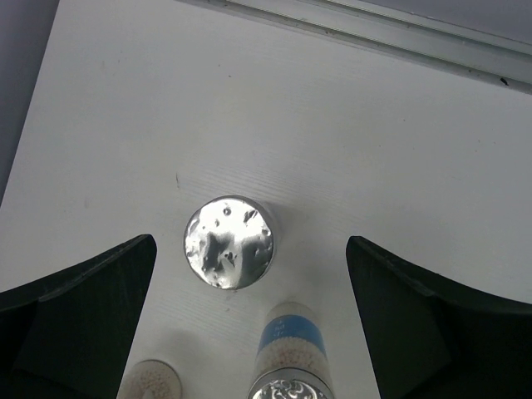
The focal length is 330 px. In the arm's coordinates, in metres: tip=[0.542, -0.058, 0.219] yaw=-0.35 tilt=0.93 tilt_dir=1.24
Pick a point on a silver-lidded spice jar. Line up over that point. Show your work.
Silver-lidded spice jar: at (291, 363)
Going straight down, the gripper lands at: (255, 237)
Gap right in the picture ≈ 0.022 m
Gap up in the picture ≈ -0.084 m
Picture right, in the arm's axes = (cos(yaw), sin(yaw)) = (cos(-0.35), sin(-0.35)) = (0.939, -0.343)
Picture up, in the arm's axes = (-sin(yaw), cos(yaw)) = (0.343, 0.939)
Move = gap right * picture right + gap up * picture up = 0.022 * (0.939, -0.343) + (-0.084) * (0.343, 0.939) = (-0.008, -0.086) m
Goal = tip + move = (0.542, -0.058) + (-0.008, -0.086) = (0.534, -0.144) m
Length of the move = sqrt((-0.008)^2 + (-0.086)^2) = 0.086 m
Lined up before moving (within 0.02 m)? 0.086 >= 0.02, so no
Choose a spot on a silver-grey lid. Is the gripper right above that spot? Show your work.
Silver-grey lid: at (285, 382)
Going straight down, the gripper lands at: (255, 237)
Gap right in the picture ≈ 0.017 m
Gap up in the picture ≈ -0.088 m
Picture right, in the arm's axes = (cos(yaw), sin(yaw)) = (cos(-0.35), sin(-0.35)) = (0.939, -0.343)
Picture up, in the arm's axes = (-sin(yaw), cos(yaw)) = (0.343, 0.939)
Move = gap right * picture right + gap up * picture up = 0.017 * (0.939, -0.343) + (-0.088) * (0.343, 0.939) = (-0.014, -0.088) m
Goal = tip + move = (0.542, -0.058) + (-0.014, -0.088) = (0.528, -0.146) m
Length of the move = sqrt((-0.014)^2 + (-0.088)^2) = 0.089 m
Lined up (within 0.02 m)? 0.089 >= 0.02, so no
